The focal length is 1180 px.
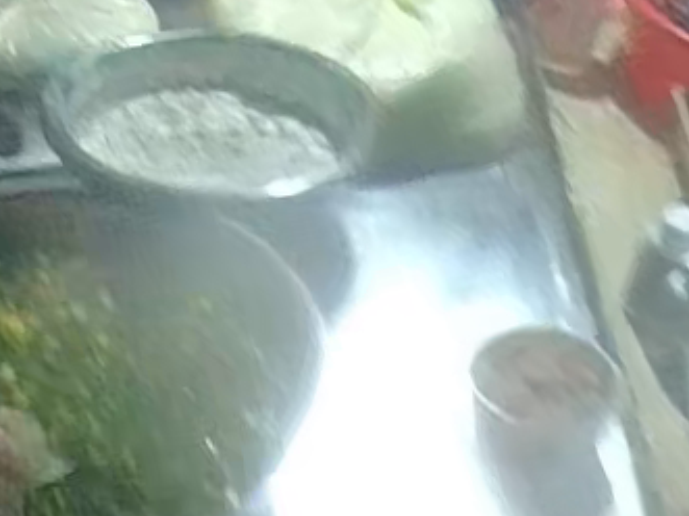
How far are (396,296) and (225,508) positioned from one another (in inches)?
16.31

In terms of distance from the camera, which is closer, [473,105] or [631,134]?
[473,105]

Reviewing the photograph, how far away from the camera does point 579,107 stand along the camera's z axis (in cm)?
141.8

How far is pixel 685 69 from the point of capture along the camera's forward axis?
1.369m

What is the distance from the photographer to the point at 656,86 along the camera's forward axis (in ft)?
4.537

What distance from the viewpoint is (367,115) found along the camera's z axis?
1.127 meters

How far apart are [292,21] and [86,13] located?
20.9cm

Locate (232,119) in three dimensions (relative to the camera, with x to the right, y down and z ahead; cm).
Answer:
(-10.6, -13.1, 111.3)

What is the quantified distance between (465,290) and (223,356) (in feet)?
1.092

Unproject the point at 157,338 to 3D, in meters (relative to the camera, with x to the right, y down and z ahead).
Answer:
(-0.133, 0.057, 0.833)

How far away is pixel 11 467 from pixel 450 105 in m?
0.665

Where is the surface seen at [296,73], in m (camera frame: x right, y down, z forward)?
(-0.045, -0.172, 1.099)

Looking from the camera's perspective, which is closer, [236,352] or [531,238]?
[236,352]

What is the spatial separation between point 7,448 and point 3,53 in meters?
0.671

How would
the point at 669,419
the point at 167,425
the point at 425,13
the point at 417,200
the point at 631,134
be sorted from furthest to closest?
1. the point at 631,134
2. the point at 425,13
3. the point at 417,200
4. the point at 669,419
5. the point at 167,425

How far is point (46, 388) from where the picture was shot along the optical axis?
2.614 ft

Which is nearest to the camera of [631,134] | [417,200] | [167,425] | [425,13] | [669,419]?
[167,425]

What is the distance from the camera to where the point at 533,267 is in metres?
1.132

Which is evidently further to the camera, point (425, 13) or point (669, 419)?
point (425, 13)

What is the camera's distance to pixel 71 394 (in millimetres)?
801

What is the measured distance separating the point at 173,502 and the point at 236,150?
1.536 ft

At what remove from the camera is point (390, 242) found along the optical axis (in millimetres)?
1076

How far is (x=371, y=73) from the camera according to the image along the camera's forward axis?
1.241 m
